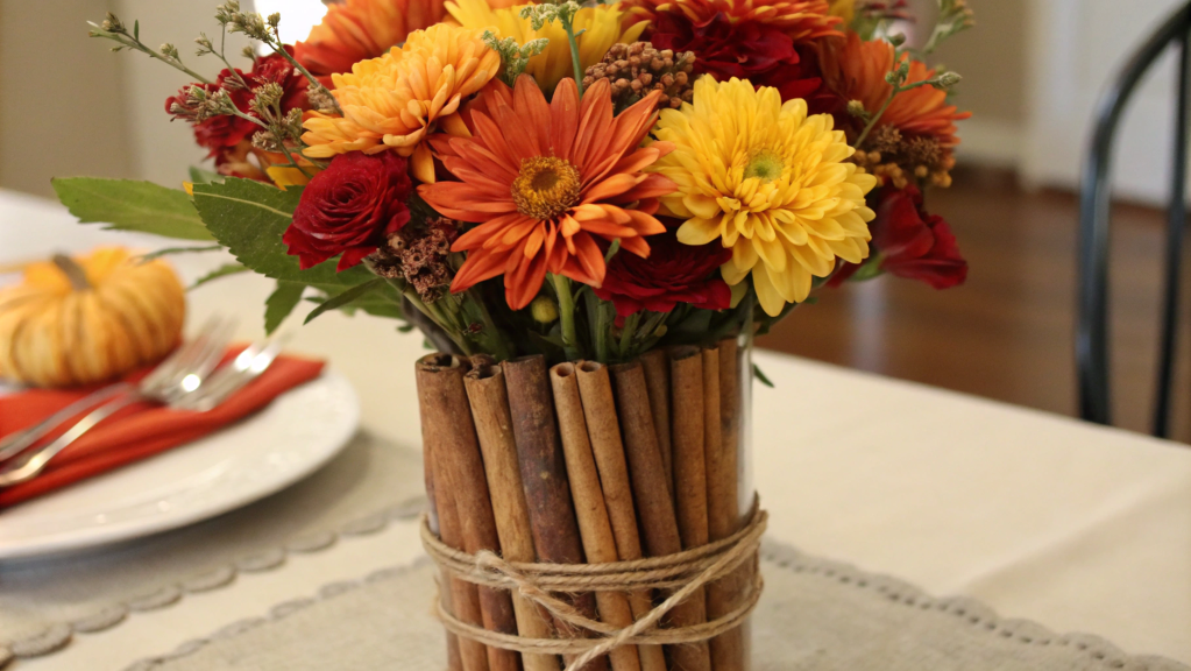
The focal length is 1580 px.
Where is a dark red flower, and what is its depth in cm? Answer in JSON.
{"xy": [738, 51], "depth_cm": 40.2}
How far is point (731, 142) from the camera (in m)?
0.383
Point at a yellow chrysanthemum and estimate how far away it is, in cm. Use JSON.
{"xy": [765, 186], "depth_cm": 37.8}
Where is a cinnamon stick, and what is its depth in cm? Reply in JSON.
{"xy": [688, 445], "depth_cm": 42.6}
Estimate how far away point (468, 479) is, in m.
0.427
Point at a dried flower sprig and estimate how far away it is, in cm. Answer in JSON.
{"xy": [136, 44], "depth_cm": 38.5}
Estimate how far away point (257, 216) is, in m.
0.408
